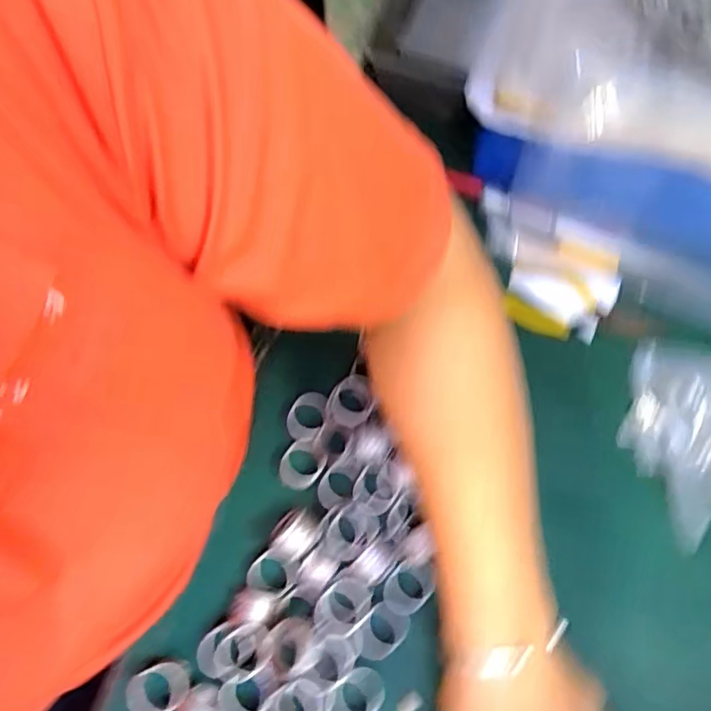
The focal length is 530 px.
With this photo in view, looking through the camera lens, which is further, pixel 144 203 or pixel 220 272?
pixel 220 272

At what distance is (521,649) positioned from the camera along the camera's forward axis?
9.48 inches

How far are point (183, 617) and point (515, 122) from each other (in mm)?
394

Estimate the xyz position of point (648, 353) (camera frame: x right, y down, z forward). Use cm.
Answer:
(21.4, -0.2, 38.7)

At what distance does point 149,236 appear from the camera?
6.23 inches

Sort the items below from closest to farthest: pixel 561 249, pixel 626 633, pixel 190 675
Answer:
pixel 190 675
pixel 626 633
pixel 561 249

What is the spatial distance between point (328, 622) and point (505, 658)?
0.390 ft

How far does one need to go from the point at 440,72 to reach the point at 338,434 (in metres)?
0.276

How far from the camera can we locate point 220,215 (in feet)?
0.563

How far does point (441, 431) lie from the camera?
0.252 meters

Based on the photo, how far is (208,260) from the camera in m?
0.181

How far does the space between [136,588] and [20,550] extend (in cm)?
8.7

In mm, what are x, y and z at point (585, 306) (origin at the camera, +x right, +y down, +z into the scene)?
(175, -37, 402)

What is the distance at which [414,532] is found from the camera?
32.5cm

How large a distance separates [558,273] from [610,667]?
27.8 cm

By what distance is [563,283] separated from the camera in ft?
1.333

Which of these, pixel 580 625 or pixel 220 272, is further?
pixel 580 625

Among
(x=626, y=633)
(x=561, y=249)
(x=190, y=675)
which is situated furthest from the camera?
(x=561, y=249)

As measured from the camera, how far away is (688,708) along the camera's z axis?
1.113 feet

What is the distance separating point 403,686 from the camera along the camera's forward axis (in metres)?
0.329

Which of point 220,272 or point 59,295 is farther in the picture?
point 220,272

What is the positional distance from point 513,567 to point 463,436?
64 millimetres

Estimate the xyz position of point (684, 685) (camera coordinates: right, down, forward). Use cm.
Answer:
(21.4, 21.4, 34.4)
